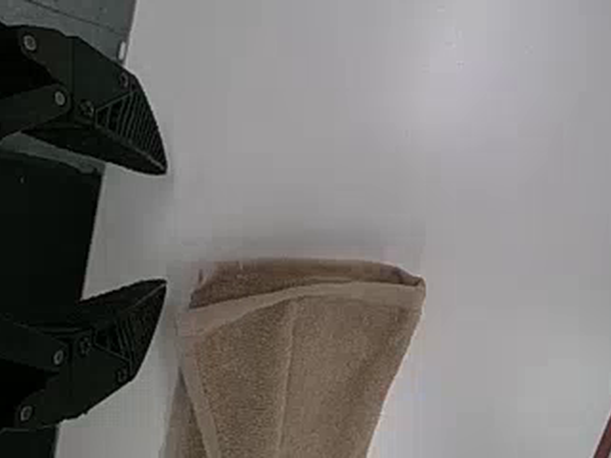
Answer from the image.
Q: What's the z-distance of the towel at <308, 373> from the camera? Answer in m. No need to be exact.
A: It's 0.26 m away.
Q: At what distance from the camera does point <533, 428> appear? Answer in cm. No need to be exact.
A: 43 cm or so.
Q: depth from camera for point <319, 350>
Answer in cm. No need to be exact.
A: Approximately 26 cm.
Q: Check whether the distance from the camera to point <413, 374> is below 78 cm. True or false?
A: True.
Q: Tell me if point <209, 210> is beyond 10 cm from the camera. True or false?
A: True.
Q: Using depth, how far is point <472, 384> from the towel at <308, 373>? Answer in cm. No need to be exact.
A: About 19 cm apart.
